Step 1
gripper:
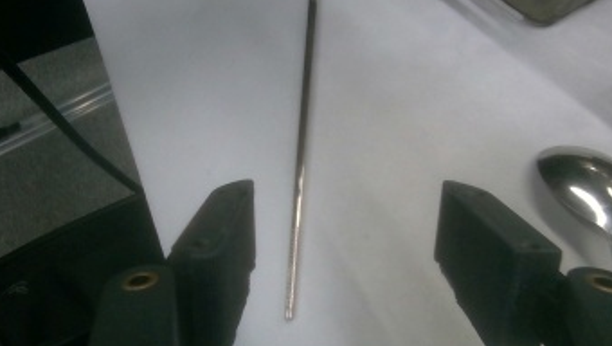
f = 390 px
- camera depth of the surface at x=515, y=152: 0.188 m
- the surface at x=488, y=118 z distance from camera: 0.201 m
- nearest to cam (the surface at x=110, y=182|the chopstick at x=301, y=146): the chopstick at x=301, y=146
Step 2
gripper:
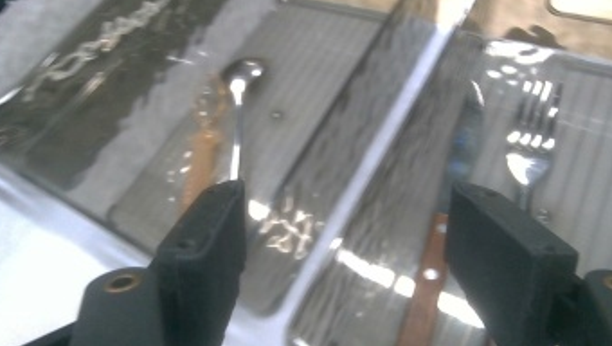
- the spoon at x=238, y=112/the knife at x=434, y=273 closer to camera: the knife
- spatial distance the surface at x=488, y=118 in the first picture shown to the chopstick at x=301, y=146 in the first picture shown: 0.098 m
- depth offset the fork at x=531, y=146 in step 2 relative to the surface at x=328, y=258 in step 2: 0.084 m
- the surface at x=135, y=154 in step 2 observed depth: 0.304 m
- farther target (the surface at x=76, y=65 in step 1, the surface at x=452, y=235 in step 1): the surface at x=76, y=65 in step 1
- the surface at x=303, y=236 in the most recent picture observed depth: 0.217 m
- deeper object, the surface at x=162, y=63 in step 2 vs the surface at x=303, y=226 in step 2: the surface at x=162, y=63 in step 2
